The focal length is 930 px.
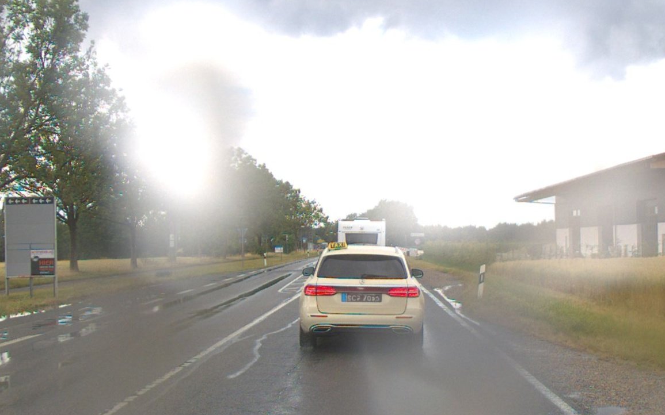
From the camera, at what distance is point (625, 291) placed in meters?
25.6

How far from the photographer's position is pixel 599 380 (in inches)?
421

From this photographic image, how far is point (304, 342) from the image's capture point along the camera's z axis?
1279 cm

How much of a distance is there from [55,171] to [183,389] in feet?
113

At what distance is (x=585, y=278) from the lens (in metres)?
30.1

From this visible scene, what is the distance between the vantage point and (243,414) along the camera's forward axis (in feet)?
27.3

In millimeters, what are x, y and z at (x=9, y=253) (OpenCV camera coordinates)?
(-11033, 1502, 32320)

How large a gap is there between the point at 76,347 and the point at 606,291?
1756 centimetres

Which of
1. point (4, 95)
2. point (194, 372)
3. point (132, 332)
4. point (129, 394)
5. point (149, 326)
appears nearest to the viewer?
point (129, 394)

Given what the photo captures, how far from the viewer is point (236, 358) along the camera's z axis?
40.6 ft

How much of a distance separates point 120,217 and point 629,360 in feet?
175

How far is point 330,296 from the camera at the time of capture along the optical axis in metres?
12.6

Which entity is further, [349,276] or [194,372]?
[349,276]

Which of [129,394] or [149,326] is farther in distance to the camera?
[149,326]

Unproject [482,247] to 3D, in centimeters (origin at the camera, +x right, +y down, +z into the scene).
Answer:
(1018, 258, 6258)

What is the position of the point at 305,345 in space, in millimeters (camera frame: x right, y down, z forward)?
(-375, 1808, 12755)

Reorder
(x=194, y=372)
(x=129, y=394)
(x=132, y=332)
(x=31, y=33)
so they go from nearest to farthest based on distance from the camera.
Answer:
(x=129, y=394)
(x=194, y=372)
(x=132, y=332)
(x=31, y=33)

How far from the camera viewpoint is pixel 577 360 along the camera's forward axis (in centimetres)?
1247

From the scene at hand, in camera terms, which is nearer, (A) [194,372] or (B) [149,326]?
(A) [194,372]

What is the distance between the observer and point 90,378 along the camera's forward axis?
35.9 feet

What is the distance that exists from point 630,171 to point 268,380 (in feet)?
230

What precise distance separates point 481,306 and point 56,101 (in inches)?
1197

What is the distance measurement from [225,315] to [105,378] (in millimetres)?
9316
